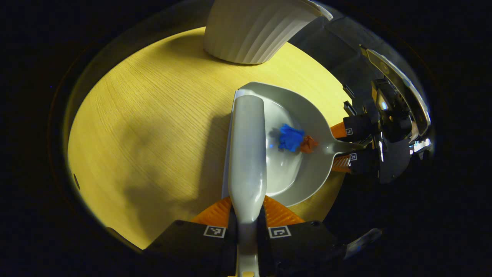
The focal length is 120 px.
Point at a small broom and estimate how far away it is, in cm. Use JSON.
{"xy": [247, 154], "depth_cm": 11.2}
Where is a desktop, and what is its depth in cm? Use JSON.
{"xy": [153, 127], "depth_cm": 14.8}
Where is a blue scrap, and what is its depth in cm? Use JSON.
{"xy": [290, 137], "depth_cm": 18.9}
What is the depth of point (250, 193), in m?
0.098
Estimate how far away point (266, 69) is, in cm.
23.4
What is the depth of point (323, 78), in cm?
28.5
